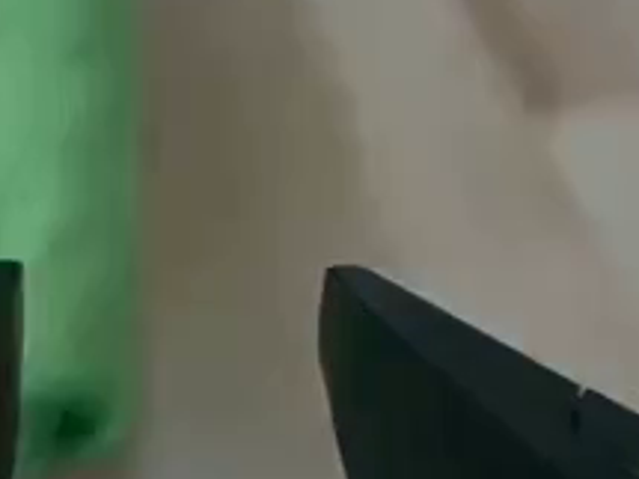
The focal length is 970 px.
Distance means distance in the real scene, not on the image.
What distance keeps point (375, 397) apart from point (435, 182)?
123 millimetres

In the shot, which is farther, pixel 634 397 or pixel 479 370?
pixel 634 397

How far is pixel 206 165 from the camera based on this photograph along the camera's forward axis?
0.207 metres

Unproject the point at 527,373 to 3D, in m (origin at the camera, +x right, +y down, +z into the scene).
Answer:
(0.016, 0.011, 0.086)

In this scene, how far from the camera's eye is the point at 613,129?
9.05 inches

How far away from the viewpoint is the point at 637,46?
24.6cm

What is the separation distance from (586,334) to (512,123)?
5.2cm

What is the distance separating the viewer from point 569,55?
0.242 m

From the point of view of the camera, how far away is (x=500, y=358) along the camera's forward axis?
8.9cm

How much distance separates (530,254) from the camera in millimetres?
207

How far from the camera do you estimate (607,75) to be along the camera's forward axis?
0.786 ft

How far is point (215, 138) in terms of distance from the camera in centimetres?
21.2

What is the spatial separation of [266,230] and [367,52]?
58 mm

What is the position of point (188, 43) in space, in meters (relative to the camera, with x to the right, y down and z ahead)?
(-0.031, -0.047, 0.226)

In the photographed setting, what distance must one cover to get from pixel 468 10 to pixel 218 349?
0.371ft

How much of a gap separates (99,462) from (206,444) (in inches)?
0.75

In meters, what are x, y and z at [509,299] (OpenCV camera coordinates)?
(0.035, 0.011, 0.201)

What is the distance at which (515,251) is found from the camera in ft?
0.680

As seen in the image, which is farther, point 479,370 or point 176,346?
point 176,346

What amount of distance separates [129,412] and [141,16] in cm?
10.4
